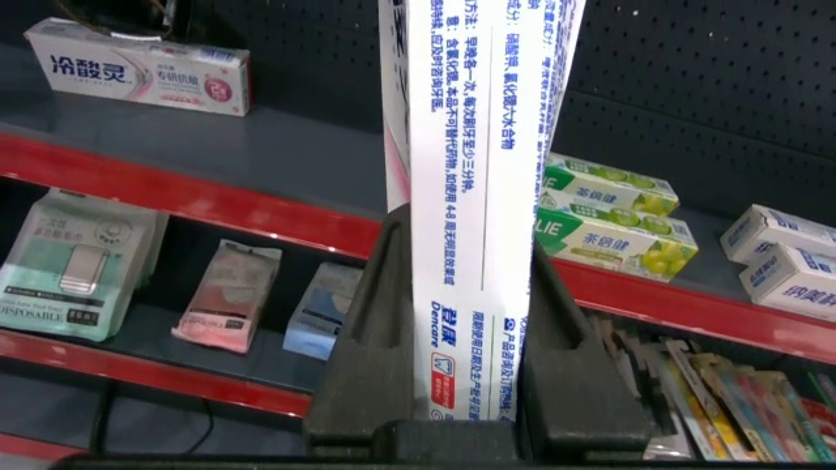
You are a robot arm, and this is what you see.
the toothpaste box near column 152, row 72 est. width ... 65 millimetres
